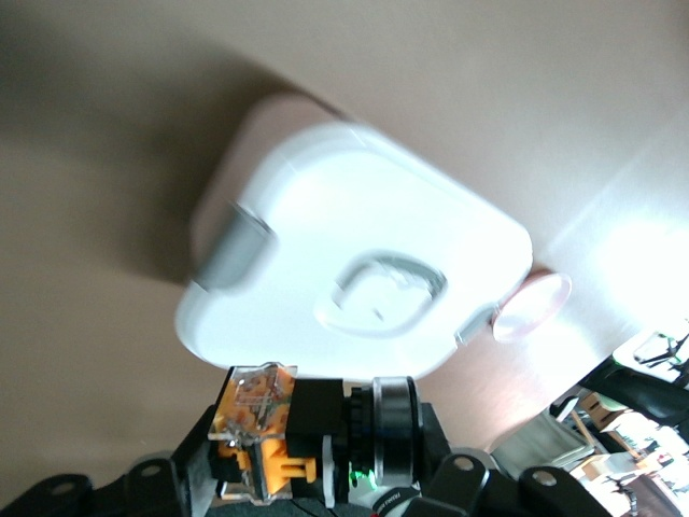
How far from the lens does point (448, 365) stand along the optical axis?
2.949 feet

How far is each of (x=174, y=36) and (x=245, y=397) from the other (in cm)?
31.3

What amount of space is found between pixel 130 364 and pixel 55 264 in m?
0.181

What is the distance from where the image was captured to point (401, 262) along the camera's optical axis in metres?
0.366

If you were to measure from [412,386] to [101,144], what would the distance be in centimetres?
35.1

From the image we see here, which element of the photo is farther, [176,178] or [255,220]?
[176,178]

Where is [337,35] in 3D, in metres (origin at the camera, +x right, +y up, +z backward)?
(-0.009, 0.207, -0.376)

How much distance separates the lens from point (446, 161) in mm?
522

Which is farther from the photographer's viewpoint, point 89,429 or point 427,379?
point 427,379

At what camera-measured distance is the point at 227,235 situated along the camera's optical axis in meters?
0.284

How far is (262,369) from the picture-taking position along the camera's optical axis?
145 millimetres

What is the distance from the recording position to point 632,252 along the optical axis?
2.946ft

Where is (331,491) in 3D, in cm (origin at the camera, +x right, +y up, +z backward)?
(-0.5, -7.0, -12.7)

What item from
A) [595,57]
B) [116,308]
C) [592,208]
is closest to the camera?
[116,308]

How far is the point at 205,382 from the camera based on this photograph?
619 millimetres

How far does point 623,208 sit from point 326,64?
0.652 metres

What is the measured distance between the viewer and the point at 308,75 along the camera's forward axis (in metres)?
0.390

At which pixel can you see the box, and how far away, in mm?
[356,248], 335 mm
